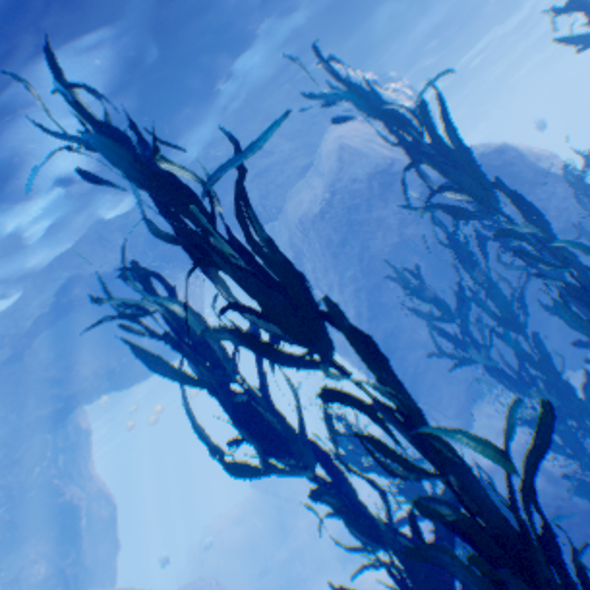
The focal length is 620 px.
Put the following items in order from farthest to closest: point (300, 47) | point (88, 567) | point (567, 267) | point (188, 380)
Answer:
point (88, 567) > point (300, 47) > point (567, 267) > point (188, 380)

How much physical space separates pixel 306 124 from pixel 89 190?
6.36m

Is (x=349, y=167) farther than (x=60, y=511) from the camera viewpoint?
No

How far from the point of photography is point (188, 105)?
1422 centimetres

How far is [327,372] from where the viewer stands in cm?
312

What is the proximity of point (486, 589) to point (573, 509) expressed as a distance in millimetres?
9690

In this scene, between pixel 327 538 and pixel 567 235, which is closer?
pixel 567 235

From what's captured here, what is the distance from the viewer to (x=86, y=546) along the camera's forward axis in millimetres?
21631

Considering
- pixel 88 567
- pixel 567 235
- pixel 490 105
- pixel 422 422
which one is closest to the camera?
pixel 422 422

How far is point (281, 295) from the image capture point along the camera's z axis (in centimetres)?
367

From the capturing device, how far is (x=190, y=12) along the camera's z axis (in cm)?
1114

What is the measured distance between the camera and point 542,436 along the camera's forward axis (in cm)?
307

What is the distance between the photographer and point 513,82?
47.1m

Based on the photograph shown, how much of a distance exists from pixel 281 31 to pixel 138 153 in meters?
12.2

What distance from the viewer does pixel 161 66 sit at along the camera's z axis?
12012 mm

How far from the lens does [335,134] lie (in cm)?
1487

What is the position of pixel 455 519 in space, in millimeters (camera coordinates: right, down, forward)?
(733, 1027, 3170)

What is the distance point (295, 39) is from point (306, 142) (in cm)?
282

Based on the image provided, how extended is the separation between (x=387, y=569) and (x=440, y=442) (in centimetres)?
241

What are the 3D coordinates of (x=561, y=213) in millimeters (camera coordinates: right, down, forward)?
(5282, -1724, 12903)

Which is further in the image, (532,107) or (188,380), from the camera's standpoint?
(532,107)

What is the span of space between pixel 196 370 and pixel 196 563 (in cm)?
2974

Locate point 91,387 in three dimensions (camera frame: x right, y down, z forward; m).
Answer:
(-6.25, 2.73, 18.83)
